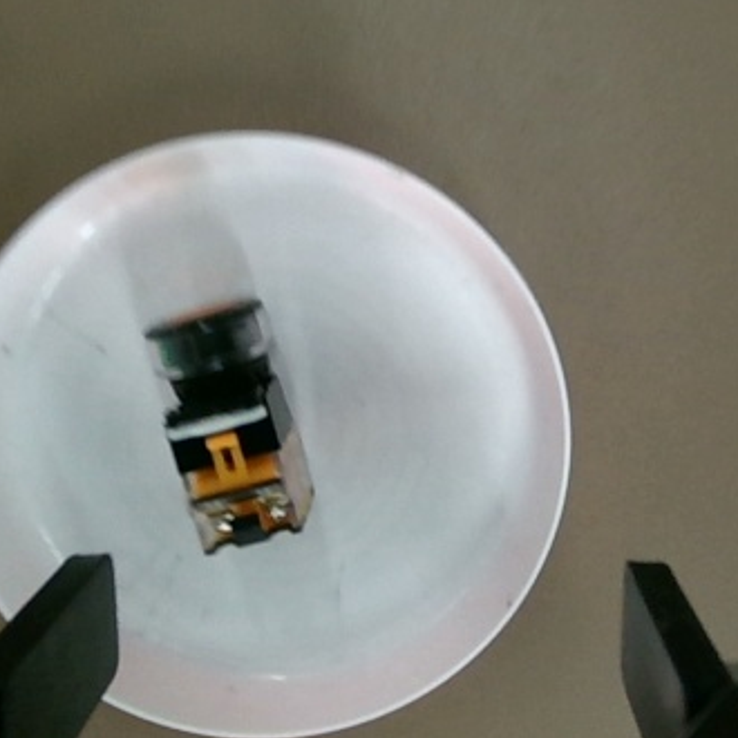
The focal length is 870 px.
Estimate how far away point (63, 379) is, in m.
0.27
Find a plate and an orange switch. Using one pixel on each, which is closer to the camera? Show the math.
Plate: at (455, 374), depth ~ 27.1 cm
Orange switch: at (226, 430), depth ~ 23.9 cm
Depths: 23.9 < 27.1
Answer: orange switch
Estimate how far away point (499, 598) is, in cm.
26.8
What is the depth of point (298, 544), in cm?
27.7
